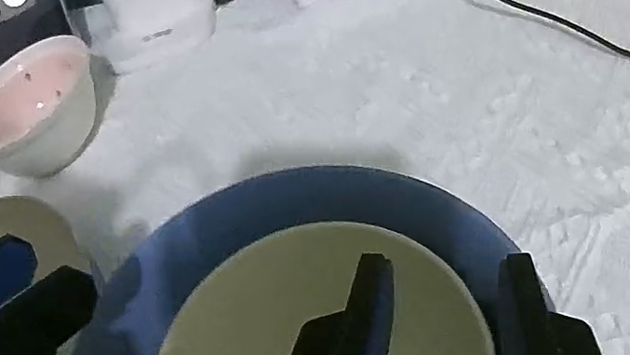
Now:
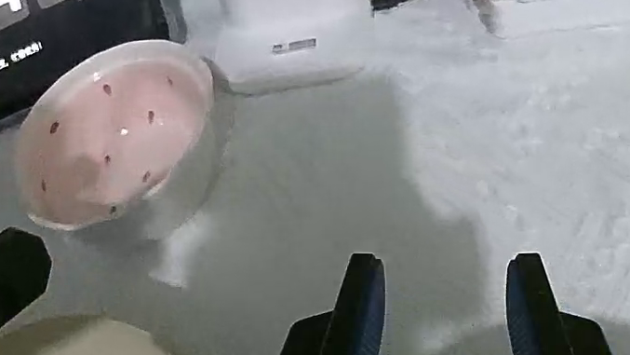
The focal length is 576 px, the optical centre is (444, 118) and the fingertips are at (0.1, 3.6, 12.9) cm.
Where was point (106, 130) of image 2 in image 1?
[27, 104]
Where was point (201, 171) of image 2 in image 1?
[86, 119]
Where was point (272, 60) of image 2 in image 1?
[142, 47]
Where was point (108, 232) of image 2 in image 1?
[19, 160]
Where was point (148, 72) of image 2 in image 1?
[55, 60]
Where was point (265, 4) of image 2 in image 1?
[138, 10]
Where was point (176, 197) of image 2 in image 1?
[64, 128]
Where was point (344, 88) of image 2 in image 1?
[187, 57]
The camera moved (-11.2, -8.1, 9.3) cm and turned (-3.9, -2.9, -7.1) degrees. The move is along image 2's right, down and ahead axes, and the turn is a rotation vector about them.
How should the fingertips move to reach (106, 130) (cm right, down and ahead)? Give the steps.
Match in image 1: (27, 104)
Lens distortion: too large to triangulate
Estimated depth: about 29.2 cm
Right of the camera: about -19.6 cm
Down from the camera: about 0.7 cm
Offset = (right, down, depth) - fingertips = (-19.6, 0.7, 29.2) - (0.1, 3.6, 12.9) = (-19.7, -2.9, 16.3) cm
Would closing now pinch that exact spot? no
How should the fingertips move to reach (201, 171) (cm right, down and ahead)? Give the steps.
Match in image 1: (86, 119)
Lens distortion: too large to triangulate
Estimated depth: about 25.7 cm
Right of the camera: about -11.6 cm
Down from the camera: about 2.5 cm
Offset = (right, down, depth) - fingertips = (-11.6, 2.5, 25.7) - (0.1, 3.6, 12.9) = (-11.7, -1.1, 12.8) cm
Would closing now pinch that exact spot? no
